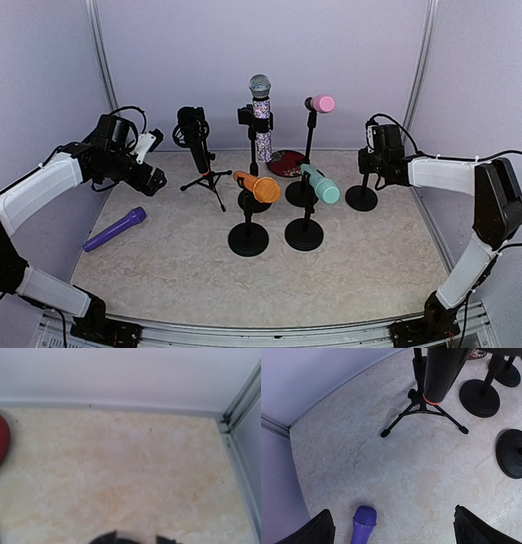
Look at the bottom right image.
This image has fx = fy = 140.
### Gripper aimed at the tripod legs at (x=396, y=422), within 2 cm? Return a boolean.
true

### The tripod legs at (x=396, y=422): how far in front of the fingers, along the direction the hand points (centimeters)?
22.9 cm

